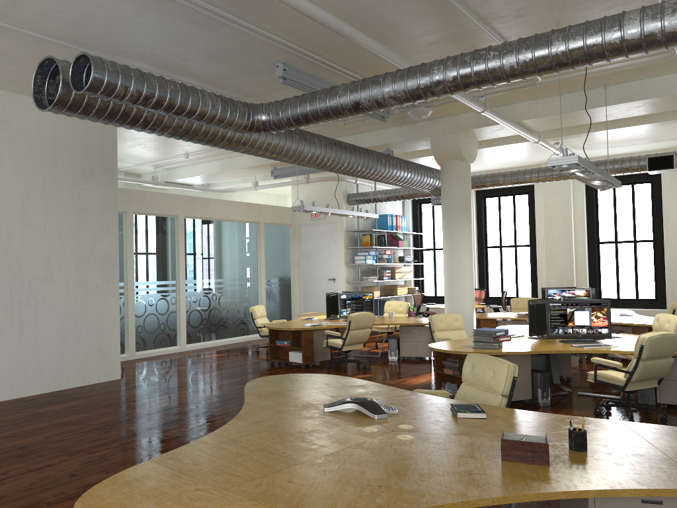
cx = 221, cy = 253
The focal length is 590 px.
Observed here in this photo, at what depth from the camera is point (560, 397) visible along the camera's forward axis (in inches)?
309

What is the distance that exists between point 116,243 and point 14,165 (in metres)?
2.13

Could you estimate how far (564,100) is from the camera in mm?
9184

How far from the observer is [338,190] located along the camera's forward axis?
51.1 ft

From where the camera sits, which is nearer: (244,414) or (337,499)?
(337,499)

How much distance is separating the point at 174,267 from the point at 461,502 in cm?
1071

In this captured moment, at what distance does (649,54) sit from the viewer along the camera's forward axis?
7508mm

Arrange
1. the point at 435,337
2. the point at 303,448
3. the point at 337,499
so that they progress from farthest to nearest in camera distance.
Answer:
the point at 435,337 > the point at 303,448 > the point at 337,499

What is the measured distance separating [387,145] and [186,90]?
648 cm

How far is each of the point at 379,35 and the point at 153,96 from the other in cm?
289

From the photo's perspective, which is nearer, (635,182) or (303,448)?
(303,448)

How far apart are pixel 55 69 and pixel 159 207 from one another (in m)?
6.96

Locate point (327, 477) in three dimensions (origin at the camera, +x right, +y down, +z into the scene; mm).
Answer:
(529, 1115, 2922)

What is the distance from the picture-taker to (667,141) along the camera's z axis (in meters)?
12.9

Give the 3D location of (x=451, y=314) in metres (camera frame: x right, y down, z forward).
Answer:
(3.72, 0.98, 9.48)

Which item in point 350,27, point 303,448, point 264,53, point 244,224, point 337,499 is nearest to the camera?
point 337,499

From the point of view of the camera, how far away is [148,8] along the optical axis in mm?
5909

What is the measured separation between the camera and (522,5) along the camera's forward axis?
602cm

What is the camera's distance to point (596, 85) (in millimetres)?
8773

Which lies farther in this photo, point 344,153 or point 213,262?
point 213,262

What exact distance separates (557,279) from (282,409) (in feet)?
44.5

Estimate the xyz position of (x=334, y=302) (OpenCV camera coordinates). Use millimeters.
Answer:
(2312, 996, 12012)

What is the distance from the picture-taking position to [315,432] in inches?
147
